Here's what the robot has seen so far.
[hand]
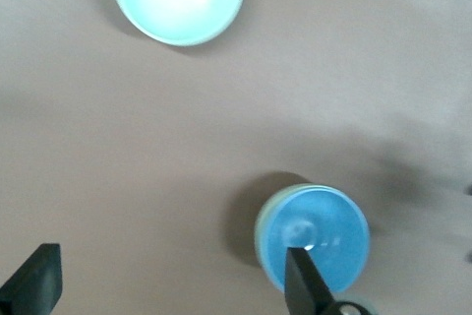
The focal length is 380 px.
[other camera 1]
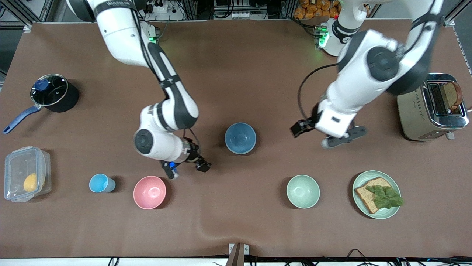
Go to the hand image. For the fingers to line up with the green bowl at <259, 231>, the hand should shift 8.5 cm to the right.
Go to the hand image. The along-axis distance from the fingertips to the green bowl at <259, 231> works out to 29.5 cm.
